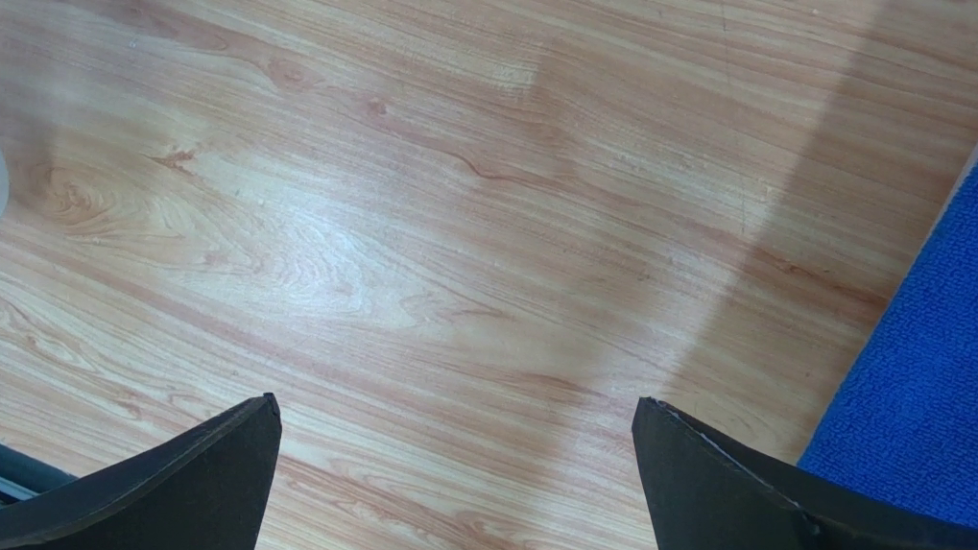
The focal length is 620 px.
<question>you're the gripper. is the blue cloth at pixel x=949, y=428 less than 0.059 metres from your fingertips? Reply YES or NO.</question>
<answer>NO</answer>
